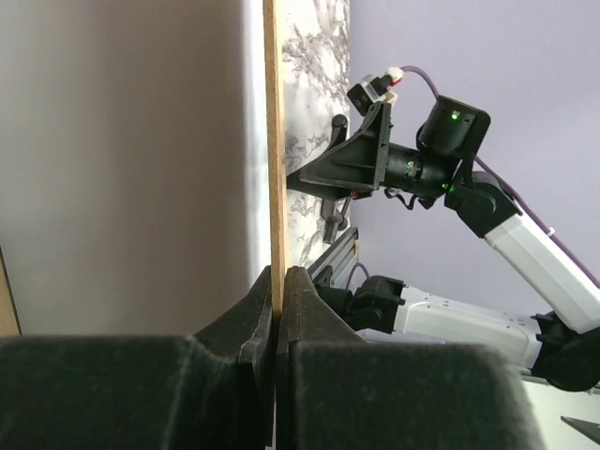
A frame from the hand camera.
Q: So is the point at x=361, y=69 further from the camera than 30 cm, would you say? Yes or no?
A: yes
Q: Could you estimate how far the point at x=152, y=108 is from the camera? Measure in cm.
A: about 27.0 cm
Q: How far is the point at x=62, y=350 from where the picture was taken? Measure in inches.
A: about 1.3 in
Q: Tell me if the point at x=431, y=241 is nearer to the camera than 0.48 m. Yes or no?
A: no
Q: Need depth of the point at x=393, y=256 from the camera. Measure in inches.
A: about 34.5 in
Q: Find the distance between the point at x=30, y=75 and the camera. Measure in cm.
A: about 19.1 cm
